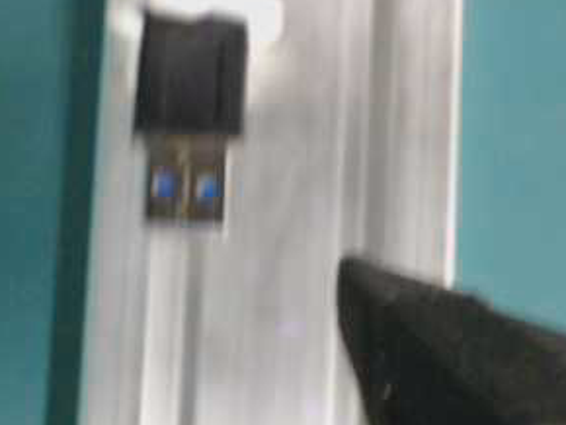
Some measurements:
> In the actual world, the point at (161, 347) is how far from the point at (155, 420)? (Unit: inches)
0.5 in
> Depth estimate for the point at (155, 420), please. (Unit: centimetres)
21.3 cm
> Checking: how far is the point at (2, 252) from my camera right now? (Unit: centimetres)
22.8 cm
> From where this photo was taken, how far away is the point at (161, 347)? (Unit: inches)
8.4 in
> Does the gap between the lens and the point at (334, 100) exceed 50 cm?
No
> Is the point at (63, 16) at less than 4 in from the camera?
No
